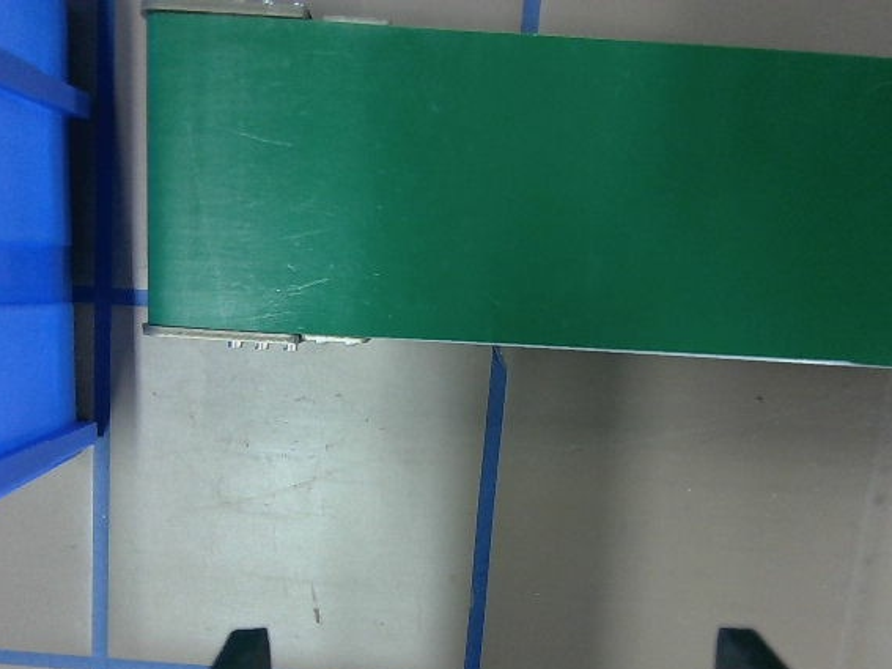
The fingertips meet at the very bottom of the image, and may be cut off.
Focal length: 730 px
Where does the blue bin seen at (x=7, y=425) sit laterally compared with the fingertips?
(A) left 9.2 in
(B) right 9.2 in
A
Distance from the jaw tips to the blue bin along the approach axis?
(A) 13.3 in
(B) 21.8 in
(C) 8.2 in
C
